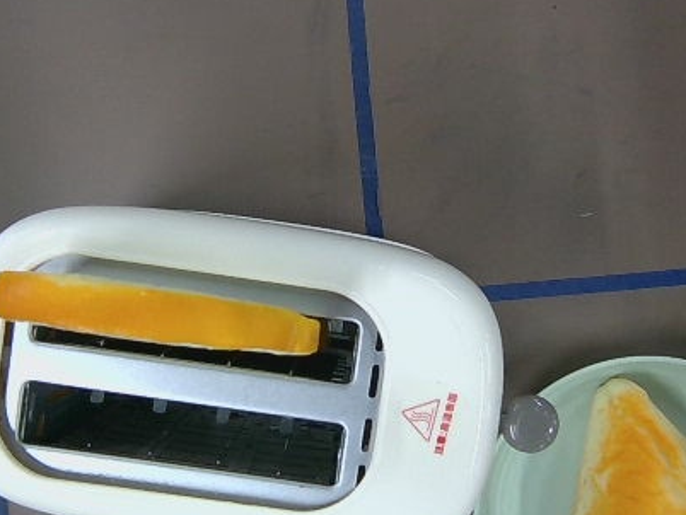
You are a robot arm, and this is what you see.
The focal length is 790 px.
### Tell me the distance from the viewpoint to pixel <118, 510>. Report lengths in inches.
Around 12.6 inches.

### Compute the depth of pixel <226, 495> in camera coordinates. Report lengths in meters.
It's about 0.322 meters away.

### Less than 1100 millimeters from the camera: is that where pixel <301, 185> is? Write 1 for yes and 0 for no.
1

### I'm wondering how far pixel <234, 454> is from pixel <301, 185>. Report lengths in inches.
About 7.3 inches.

